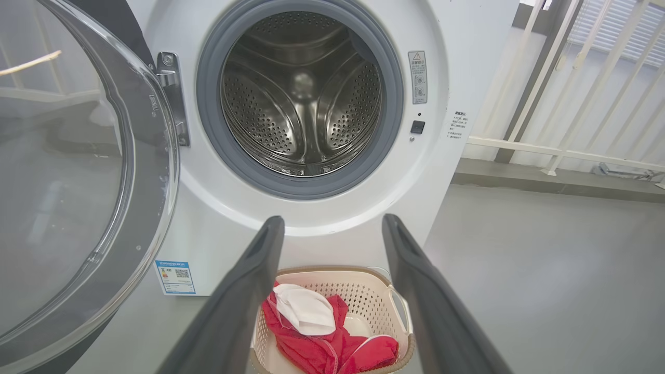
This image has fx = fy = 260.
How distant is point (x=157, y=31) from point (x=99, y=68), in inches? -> 5.7 inches.
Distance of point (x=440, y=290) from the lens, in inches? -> 2.6 inches.
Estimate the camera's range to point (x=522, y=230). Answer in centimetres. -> 103.6 centimetres.
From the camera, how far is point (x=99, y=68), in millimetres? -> 219 millimetres.
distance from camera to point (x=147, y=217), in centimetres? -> 26.9 centimetres.
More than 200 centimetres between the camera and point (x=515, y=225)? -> No.
